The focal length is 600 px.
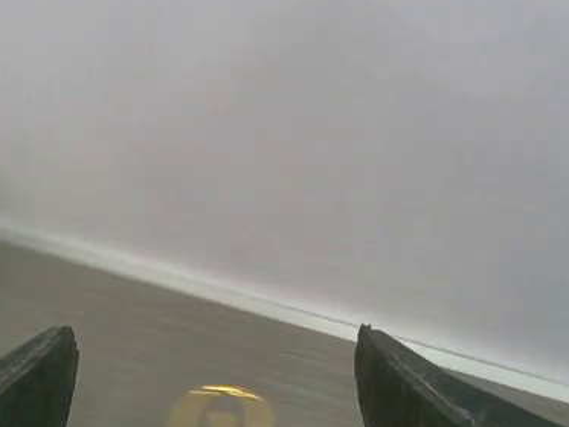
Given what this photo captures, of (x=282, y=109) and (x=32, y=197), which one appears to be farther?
(x=32, y=197)

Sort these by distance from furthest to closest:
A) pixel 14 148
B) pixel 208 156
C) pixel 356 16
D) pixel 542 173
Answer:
1. pixel 14 148
2. pixel 208 156
3. pixel 542 173
4. pixel 356 16

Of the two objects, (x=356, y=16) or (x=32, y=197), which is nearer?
(x=356, y=16)

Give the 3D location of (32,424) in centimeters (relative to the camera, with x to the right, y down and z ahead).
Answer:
(-4.9, 4.1, 10.8)

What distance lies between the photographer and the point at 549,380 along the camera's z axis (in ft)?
2.00

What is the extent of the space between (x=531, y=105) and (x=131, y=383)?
464 mm

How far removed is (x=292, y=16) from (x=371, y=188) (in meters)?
0.16

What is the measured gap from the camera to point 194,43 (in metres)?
0.48

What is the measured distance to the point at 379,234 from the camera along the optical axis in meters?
0.56

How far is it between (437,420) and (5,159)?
0.71m

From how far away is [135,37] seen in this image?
1.634 feet

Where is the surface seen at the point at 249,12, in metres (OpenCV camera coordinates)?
(-0.026, -0.144, 0.447)

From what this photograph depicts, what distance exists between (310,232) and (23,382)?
1.624 ft

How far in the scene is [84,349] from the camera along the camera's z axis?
0.66 metres

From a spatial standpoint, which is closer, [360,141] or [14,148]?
[360,141]

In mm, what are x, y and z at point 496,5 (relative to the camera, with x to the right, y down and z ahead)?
(126, -124, 387)

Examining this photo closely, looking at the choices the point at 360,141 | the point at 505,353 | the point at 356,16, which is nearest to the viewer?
the point at 356,16

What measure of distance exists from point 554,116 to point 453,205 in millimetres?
110

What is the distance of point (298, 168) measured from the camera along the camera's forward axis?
53.8cm

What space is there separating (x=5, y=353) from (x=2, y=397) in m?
0.65

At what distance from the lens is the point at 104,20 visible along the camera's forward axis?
497 millimetres

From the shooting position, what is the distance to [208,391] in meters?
0.62

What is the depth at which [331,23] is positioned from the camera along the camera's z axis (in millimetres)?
431
